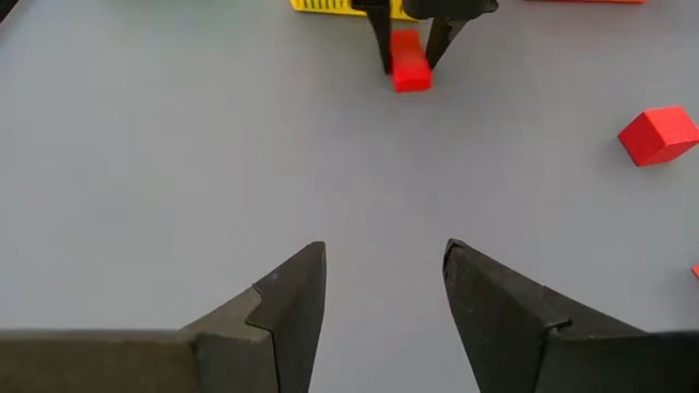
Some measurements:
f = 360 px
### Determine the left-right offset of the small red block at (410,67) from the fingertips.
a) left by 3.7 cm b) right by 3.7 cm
b)

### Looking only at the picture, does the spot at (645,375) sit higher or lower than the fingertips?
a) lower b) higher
a)

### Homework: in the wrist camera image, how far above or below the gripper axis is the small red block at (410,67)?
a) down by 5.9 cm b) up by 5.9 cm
b)

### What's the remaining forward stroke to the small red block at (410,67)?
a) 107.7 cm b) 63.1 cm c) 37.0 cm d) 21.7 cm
d)

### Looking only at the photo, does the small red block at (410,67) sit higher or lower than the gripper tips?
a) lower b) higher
b)

